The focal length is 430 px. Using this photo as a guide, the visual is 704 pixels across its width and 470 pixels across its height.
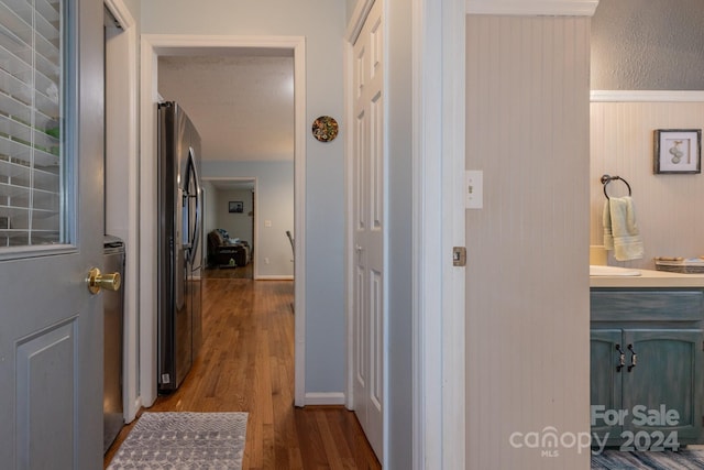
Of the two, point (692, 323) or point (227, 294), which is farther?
point (227, 294)

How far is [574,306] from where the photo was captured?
146 centimetres

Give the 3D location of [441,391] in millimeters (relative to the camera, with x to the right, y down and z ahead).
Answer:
(266, 464, 1272)

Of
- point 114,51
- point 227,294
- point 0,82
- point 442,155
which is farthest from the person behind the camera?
point 227,294

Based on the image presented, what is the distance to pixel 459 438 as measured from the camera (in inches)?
50.2

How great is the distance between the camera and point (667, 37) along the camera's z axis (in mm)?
2221

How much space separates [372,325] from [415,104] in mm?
1024

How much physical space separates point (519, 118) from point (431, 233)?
0.53 meters

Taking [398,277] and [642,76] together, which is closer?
[398,277]

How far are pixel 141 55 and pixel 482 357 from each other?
2.34m

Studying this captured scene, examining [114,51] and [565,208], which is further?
[114,51]

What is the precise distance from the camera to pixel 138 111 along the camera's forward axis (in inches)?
92.4

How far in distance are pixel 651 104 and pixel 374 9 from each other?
1.55 metres

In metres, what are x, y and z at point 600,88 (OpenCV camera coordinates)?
(1.30, -0.77, 2.25)

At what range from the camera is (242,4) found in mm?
2459

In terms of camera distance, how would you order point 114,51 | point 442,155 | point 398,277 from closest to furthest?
1. point 442,155
2. point 398,277
3. point 114,51

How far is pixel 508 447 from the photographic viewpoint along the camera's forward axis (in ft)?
4.69

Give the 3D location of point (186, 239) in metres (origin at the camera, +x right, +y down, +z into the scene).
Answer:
(-1.08, 0.03, 2.79)

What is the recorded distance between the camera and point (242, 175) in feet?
28.3

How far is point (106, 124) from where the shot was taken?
223cm

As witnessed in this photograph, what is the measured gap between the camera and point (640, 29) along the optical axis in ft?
7.26

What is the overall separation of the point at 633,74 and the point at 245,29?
212 cm

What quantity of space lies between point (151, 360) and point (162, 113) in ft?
4.71
